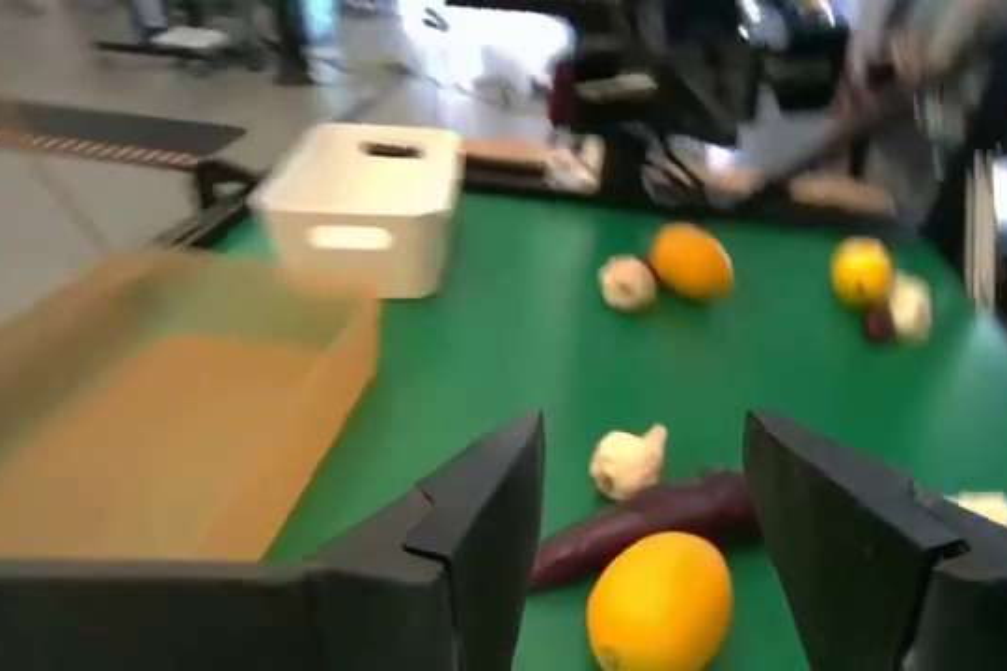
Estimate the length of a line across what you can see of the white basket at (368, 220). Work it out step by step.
Real size ≈ 14.7 cm
Opposite edges: (252, 197), (450, 217)
Size in pixels = √((450 − 252)² + (217 − 197)²) = 199 px
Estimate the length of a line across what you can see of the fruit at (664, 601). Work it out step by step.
Real size ≈ 6.6 cm
Opposite edges: (588, 601), (731, 601)
Size in pixels = 731 − 588 = 143 px
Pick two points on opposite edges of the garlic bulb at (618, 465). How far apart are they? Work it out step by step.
Real size ≈ 4.3 cm
Opposite edges: (589, 469), (663, 459)
Size in pixels = √((663 − 589)² + (469 − 459)²) = 75 px
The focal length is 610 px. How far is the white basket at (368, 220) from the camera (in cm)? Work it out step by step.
Distance = focal length × real size / size in pixels = 610 × 14.7 / 199 = 45.1 cm
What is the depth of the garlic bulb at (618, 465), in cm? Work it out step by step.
Distance = focal length × real size / size in pixels = 610 × 4.3 / 75 = 35.0 cm
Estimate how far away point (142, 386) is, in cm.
39.2
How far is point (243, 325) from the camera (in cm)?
43.5
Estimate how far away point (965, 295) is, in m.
0.596
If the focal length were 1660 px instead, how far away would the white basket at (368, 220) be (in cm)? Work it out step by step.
Distance = focal length × real size / size in pixels = 1660 × 14.7 / 199 = 122.6 cm
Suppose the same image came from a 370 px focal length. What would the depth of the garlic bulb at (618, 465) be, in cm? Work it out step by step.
Distance = focal length × real size / size in pixels = 370 × 4.3 / 75 = 21.2 cm
